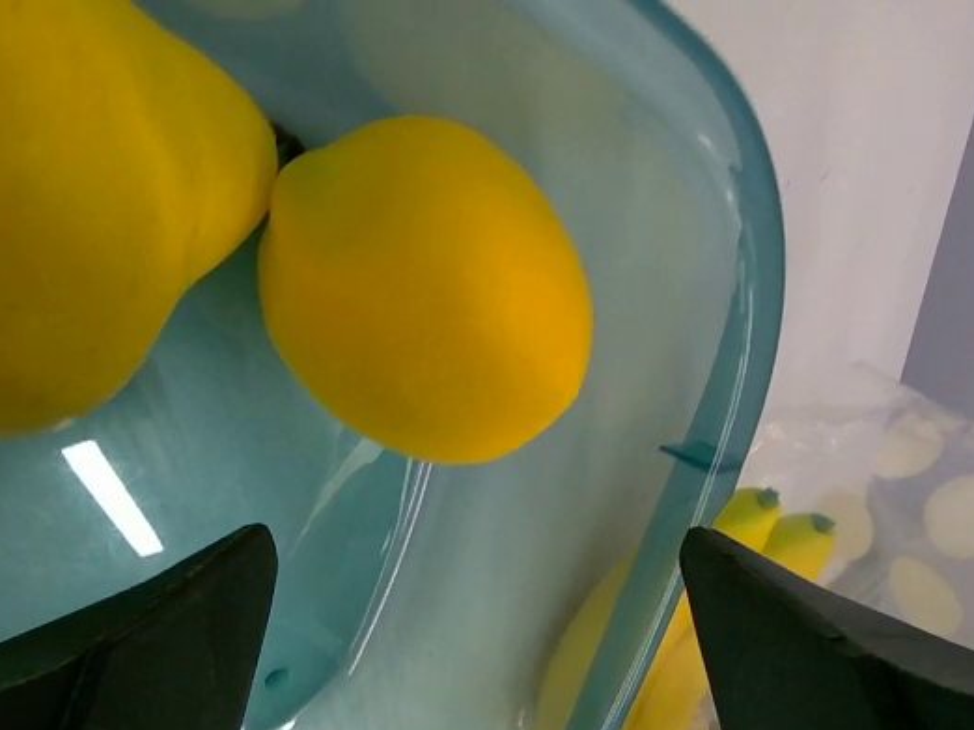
Putting the pear at (23, 208) into the spot the lemon at (424, 288) currently occupies means moving it which way in the image, left or right?
right

True or false: from the camera, it is false that the pear at (23, 208) is right of the lemon at (424, 288)?
true

Would the lemon at (424, 288) lead if the pear at (23, 208) and the lemon at (424, 288) got reeled in toward the camera together?
no

